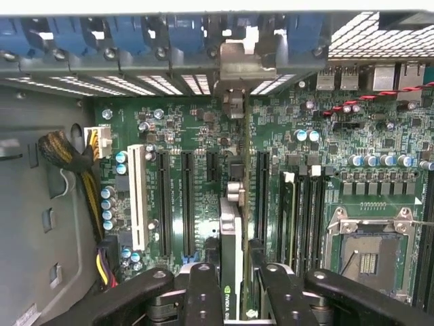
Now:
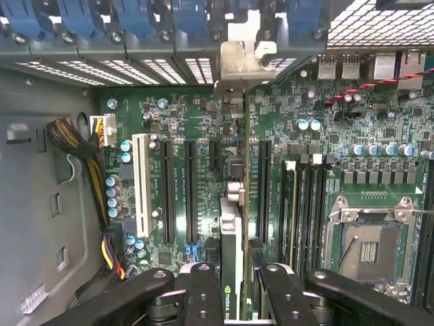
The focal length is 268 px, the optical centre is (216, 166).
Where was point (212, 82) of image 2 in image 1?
[209, 93]
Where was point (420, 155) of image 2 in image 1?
[419, 166]
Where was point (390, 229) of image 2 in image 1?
[390, 241]
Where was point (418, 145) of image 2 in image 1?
[417, 155]
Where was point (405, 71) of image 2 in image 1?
[405, 83]
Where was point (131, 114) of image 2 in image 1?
[126, 125]
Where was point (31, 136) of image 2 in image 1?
[22, 152]
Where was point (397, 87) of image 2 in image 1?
[396, 99]
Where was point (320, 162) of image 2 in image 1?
[319, 174]
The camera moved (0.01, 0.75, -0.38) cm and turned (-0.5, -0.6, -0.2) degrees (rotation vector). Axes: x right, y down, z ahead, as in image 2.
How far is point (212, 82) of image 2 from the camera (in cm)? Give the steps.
Same point in image 1: (209, 93)
Lens distortion: small
Without the rotation = (209, 93) rotated by (0.5, 0.6, 0.2) degrees = (212, 90)
Shift in y = 90 - 82 = 8 px, too small to triangulate
Estimated depth ≈ 19.8 cm
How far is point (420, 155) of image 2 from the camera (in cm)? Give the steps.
Same point in image 1: (419, 166)
Lens distortion: small
Without the rotation = (419, 166) rotated by (0.5, 0.6, 0.2) degrees = (423, 164)
Shift in y = 164 - 155 = 9 px, too small to triangulate
Estimated depth ≈ 22.3 cm
